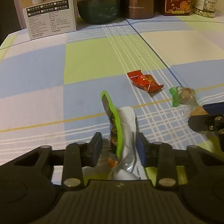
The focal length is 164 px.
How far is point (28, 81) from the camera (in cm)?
25.4
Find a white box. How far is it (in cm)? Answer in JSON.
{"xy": [48, 2], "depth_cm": 32.0}
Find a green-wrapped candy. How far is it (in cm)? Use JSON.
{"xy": [182, 95], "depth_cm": 21.0}
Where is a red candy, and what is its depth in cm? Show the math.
Location: (145, 82)
Edge pixels: (127, 72), (161, 89)
Span in the image = sqrt((161 - 127)**2 + (89 - 72)**2) = 38 px
Actual span ~ 5.5 cm
Distance = focal length * actual span / span in the image = 164 * 5.5 / 38 = 23.7 cm
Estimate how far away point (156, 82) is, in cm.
24.7
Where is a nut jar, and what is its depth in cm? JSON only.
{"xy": [205, 0], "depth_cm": 45.1}
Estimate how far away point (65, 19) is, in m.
0.365
